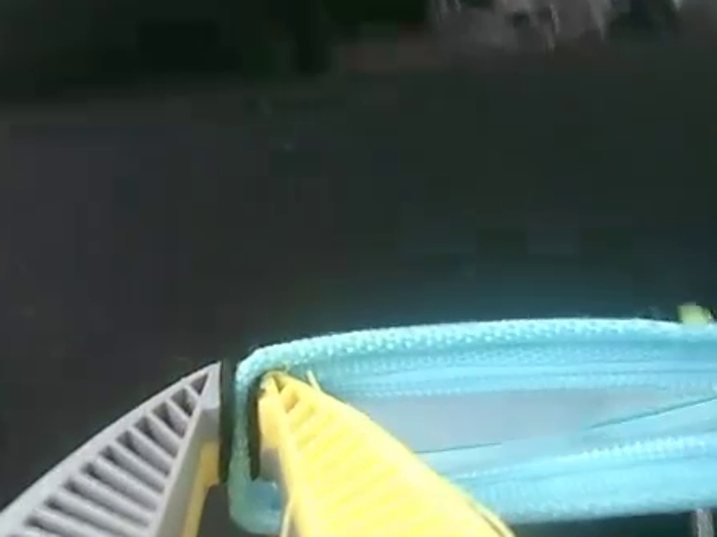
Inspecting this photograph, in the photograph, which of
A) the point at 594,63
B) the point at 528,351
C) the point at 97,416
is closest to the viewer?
the point at 528,351

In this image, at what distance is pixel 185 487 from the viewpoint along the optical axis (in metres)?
0.102

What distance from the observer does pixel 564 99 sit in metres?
0.477

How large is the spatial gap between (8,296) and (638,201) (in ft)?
1.172

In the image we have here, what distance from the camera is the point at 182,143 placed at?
479mm

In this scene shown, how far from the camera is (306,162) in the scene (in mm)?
459

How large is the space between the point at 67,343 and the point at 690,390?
32.4 centimetres

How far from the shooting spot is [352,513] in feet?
0.303

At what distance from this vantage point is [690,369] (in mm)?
148

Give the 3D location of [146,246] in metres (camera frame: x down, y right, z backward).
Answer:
(-0.013, -0.124, -0.424)

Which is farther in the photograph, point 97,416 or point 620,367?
point 97,416

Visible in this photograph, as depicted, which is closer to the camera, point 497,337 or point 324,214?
point 497,337

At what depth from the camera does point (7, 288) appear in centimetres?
41.2

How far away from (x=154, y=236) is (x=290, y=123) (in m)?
0.121

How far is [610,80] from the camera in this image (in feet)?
1.591

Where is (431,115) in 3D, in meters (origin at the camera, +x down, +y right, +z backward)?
(-0.099, 0.047, -0.477)

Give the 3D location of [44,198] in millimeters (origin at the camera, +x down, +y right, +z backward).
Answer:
(-45, -200, -456)

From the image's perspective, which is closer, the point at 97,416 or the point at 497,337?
the point at 497,337

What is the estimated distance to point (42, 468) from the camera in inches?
13.54

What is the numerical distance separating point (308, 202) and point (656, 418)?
0.308 m

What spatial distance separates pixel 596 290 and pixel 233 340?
0.614ft

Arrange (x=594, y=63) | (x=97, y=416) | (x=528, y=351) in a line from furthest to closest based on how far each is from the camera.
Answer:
(x=594, y=63), (x=97, y=416), (x=528, y=351)

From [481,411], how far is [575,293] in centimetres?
25.6
